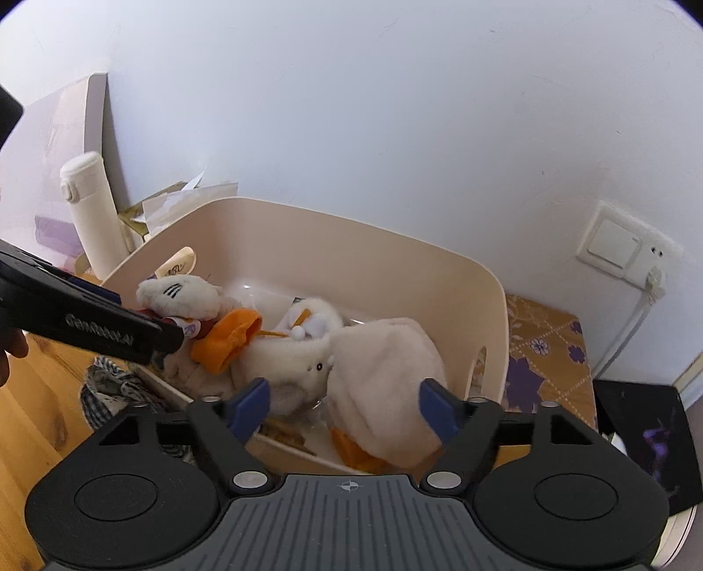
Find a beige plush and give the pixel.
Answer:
(387, 365)

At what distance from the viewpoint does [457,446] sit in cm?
6.6

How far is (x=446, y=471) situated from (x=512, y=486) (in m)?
0.02

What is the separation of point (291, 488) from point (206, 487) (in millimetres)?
21

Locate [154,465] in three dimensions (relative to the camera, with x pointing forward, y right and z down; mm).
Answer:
(48, -51, 43)

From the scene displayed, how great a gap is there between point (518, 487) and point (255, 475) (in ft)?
0.21

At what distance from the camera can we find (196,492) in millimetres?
43

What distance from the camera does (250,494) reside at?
0.05 metres

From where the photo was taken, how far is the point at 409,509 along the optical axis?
4.4 centimetres

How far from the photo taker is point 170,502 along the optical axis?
0.04m

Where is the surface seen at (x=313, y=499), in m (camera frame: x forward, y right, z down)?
(0.048, -0.008, 0.044)

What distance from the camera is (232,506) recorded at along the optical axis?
4.2 centimetres

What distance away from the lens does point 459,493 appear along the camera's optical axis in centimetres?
4.8

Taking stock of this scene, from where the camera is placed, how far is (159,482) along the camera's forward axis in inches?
1.68
